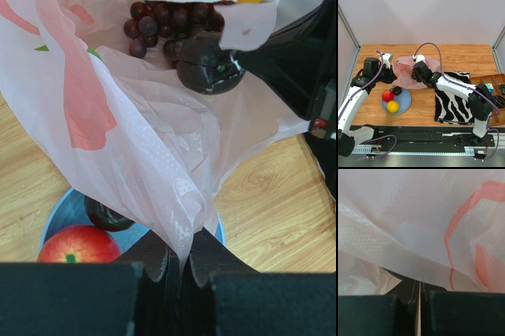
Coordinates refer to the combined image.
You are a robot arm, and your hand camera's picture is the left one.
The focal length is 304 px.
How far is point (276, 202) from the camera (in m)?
0.401
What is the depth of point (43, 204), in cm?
33.0
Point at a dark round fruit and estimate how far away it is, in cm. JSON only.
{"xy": [208, 66], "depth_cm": 25.2}
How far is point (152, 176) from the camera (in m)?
0.108
